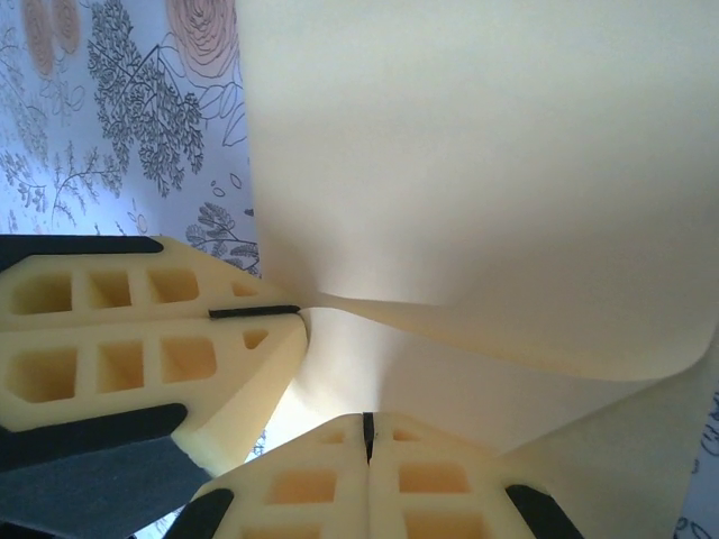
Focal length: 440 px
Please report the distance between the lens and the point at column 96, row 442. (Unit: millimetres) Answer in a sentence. Its depth is about 68 mm.
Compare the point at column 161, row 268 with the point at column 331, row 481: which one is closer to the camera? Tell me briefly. Looks like the point at column 331, row 481.
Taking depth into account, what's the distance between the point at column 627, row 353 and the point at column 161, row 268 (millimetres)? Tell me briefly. Close to 94 mm.
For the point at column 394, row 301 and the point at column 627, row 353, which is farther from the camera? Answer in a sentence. The point at column 394, row 301 is more distant.
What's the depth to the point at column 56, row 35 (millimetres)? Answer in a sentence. I'd say 186 mm.
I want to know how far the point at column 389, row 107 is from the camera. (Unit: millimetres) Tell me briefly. Estimated at 82 mm.
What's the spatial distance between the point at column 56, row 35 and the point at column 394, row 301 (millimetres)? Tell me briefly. approx 198 mm
